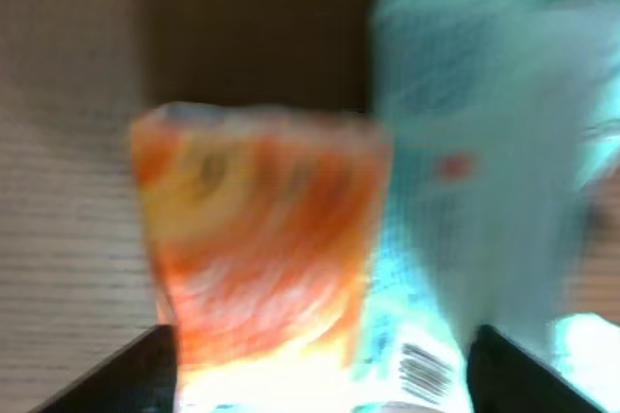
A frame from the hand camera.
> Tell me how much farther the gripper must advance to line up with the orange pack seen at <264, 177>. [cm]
approx. 0.9cm
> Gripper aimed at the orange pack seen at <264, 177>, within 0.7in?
nope
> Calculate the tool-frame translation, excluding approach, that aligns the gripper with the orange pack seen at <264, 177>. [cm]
left by 1.0cm, up by 3.5cm
